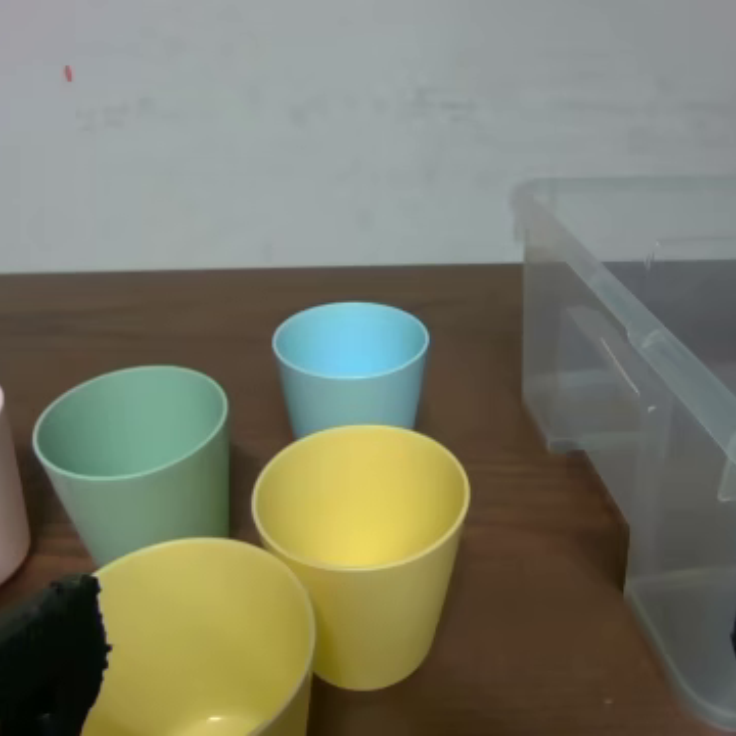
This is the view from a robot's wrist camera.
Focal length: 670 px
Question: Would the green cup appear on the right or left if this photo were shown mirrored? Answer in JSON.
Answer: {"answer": "right"}

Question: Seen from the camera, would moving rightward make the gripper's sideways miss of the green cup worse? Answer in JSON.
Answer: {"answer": "yes"}

